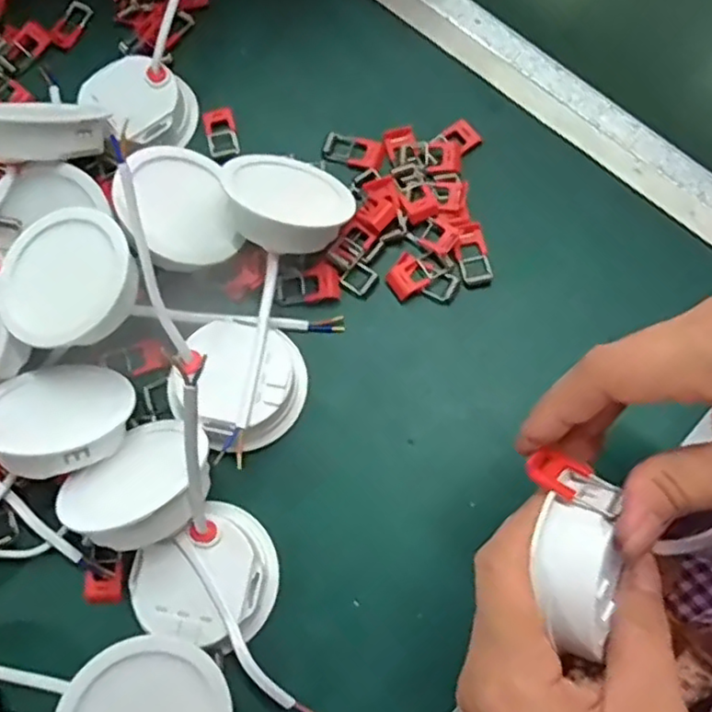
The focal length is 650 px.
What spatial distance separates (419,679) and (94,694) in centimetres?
14.6

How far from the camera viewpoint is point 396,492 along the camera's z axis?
339 millimetres

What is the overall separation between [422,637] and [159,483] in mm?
146

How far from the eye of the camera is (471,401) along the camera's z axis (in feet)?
1.15

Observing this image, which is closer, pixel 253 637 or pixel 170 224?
pixel 253 637

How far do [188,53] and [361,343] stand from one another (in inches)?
9.04

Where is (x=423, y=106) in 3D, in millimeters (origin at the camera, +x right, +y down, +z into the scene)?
(42, -154, 402)

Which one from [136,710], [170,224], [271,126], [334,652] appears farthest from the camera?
[271,126]

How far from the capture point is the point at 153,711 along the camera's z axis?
11.19 inches

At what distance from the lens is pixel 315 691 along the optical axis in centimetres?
30.5

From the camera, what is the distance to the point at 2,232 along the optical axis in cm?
35.1

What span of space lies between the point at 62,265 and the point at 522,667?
0.27m

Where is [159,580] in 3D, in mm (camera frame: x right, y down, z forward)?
(-93, 107, 310)

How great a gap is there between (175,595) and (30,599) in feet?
0.26

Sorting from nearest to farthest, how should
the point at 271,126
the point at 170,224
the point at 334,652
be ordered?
1. the point at 334,652
2. the point at 170,224
3. the point at 271,126

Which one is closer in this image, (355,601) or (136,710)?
(136,710)

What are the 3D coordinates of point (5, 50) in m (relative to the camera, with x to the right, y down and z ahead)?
(-0.225, -0.196, 0.419)

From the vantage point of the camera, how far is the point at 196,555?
308mm

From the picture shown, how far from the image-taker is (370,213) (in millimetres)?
372

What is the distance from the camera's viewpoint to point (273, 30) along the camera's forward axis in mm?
425

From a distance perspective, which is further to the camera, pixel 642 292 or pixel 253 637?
pixel 642 292

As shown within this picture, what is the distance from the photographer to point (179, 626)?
0.30 metres

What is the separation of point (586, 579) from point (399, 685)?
13.4cm
